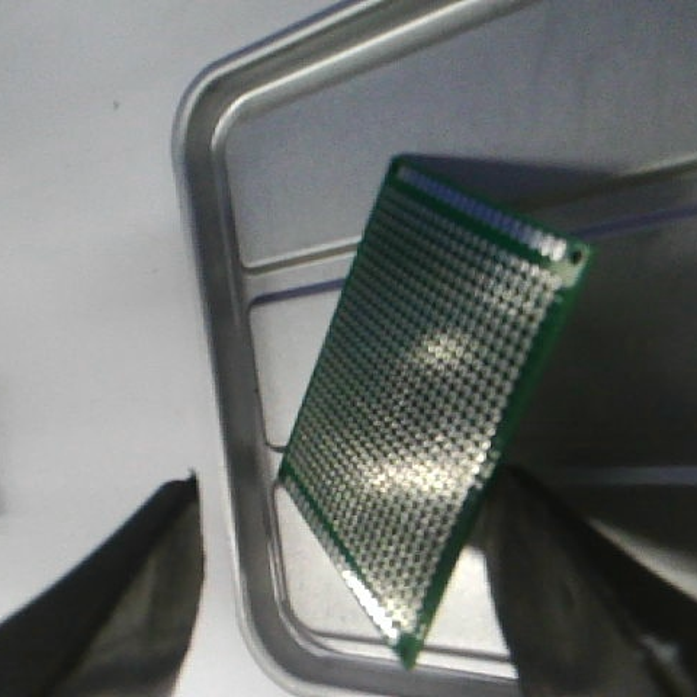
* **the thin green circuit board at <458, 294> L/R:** right
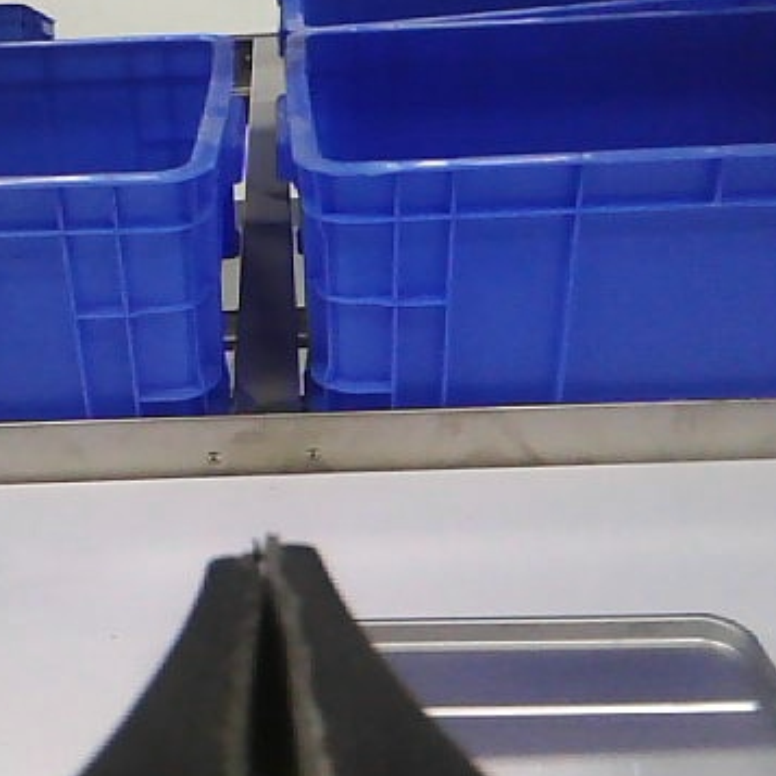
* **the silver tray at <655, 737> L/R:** right
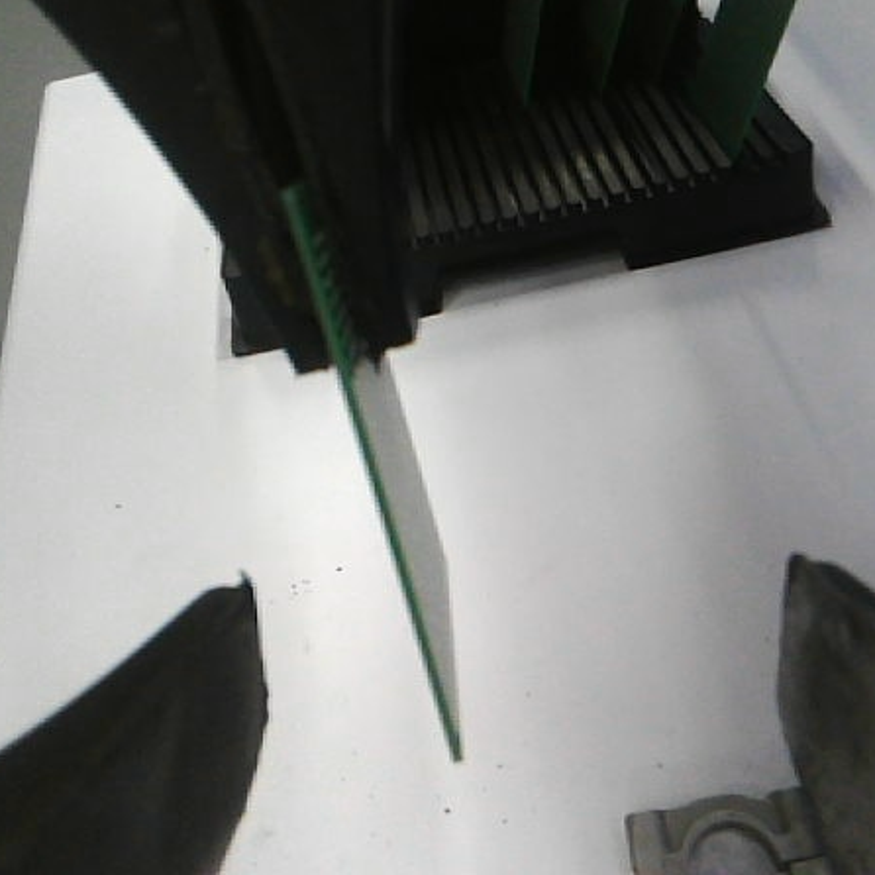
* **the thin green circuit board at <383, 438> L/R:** left
